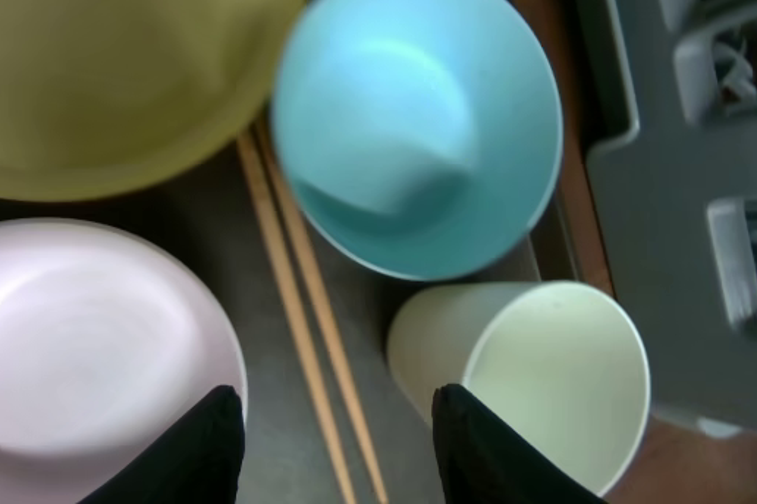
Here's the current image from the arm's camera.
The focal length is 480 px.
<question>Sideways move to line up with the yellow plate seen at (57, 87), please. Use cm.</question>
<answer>With respect to the gripper tips, the lateral displacement of the yellow plate is 10.7 cm to the left.</answer>
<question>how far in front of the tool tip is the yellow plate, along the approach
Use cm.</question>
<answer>Depth-wise, along the approach, the yellow plate lies in front of the fingers by 12.1 cm.</answer>
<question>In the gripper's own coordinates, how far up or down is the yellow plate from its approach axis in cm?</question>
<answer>In end-effector coordinates, the vertical delta from the gripper's pointing axis to the yellow plate is 4.5 cm up.</answer>
